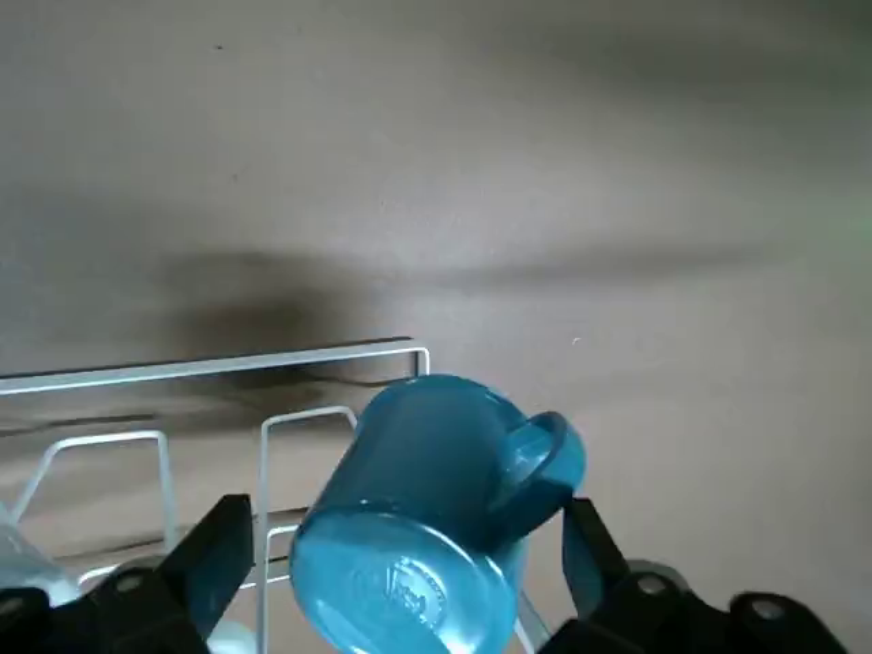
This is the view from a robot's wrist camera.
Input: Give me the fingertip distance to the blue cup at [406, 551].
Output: Approx. 2.2 cm.
